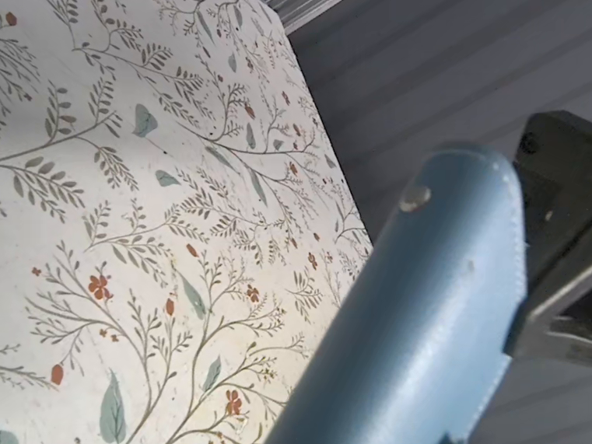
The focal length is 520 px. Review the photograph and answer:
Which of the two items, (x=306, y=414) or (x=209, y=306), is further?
(x=209, y=306)

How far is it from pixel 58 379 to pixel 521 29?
26.23 inches

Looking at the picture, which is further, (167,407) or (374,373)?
(167,407)

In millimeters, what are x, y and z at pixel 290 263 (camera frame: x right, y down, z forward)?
(-2, 37, 475)

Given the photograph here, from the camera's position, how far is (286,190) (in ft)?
1.749

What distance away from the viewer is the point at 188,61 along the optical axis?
46.5 centimetres

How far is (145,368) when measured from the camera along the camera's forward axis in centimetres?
28.3

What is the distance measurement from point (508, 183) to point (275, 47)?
0.610 metres

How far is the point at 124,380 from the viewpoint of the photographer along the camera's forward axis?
0.268 meters

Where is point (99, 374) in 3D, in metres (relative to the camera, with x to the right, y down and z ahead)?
(-0.090, 0.068, 0.258)

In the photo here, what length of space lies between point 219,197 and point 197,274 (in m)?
0.081

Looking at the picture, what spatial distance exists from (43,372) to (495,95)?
2.077 ft

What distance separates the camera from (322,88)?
79.7 cm

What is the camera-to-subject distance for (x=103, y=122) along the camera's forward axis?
1.114 feet

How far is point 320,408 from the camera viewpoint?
0.270ft

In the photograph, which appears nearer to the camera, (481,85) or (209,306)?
(209,306)

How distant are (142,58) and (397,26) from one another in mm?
449

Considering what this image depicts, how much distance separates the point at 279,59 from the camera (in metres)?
0.679

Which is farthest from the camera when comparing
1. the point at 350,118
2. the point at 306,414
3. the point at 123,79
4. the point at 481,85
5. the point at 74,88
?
the point at 350,118

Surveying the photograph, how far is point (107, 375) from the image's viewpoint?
0.261m

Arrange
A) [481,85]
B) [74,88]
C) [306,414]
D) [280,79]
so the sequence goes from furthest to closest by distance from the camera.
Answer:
1. [481,85]
2. [280,79]
3. [74,88]
4. [306,414]

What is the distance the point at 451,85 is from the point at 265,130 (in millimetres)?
311

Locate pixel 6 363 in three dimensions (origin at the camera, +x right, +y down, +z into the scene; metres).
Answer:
(-0.113, 0.054, 0.225)
